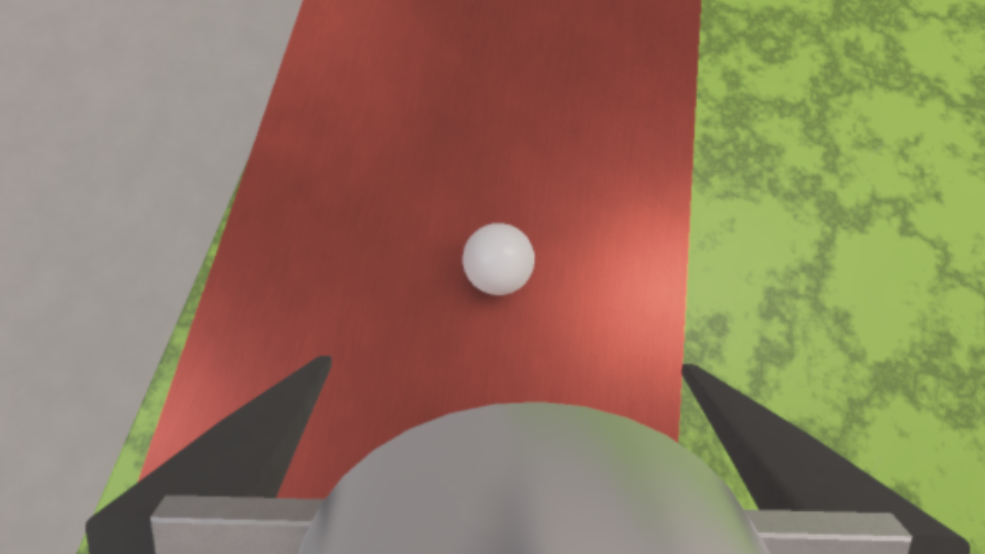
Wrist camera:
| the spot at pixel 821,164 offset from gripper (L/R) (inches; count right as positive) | 9.1 |
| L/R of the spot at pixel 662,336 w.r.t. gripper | right |
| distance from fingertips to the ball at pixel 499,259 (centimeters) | 17.0 |
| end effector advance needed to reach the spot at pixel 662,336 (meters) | 0.186 |
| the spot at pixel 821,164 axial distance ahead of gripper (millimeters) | 260 |
